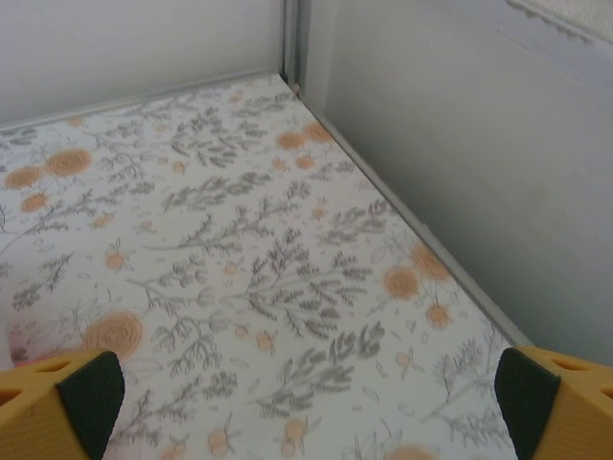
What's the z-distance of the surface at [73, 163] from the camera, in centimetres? 37.1 cm
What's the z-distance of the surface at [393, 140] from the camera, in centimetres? 51.0 cm
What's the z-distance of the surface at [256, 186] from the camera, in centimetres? 36.9 cm
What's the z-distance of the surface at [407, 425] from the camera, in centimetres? 24.4 cm
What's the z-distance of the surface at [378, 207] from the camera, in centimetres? 36.3 cm
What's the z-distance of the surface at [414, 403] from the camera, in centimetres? 25.3 cm
